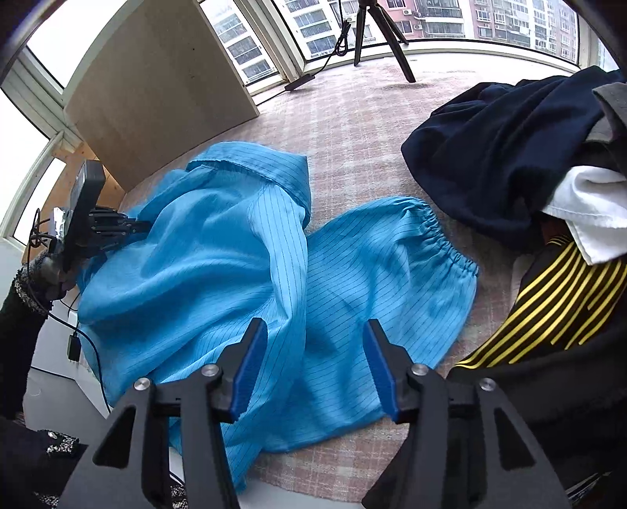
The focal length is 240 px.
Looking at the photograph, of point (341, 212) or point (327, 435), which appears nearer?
point (327, 435)

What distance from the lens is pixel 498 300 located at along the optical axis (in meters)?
0.165

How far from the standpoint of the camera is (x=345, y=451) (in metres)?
0.163

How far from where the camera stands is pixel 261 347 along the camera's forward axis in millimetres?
106

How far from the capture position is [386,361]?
3.21 inches

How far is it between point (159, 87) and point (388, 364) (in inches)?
24.60

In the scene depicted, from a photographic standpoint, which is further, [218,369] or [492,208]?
[492,208]

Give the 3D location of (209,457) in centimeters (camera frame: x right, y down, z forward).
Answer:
(-2.4, 4.5, 3.8)

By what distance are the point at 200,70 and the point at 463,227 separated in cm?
53.2

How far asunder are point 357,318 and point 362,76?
19.11 inches

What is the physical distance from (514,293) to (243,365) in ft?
0.711

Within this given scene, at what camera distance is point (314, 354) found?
18.9 cm

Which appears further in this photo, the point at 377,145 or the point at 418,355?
the point at 377,145

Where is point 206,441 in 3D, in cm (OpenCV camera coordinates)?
(-2.7, 4.4, 4.3)

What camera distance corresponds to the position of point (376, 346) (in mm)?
93

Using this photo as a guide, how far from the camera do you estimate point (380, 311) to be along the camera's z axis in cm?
17.5

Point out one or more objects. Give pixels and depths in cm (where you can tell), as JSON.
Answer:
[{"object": "tripod", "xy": [394, 45]}, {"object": "dark navy garment", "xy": [501, 156], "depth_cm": 13.8}, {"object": "wooden board", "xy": [156, 90], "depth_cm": 34.8}]

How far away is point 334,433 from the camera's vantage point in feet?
0.532
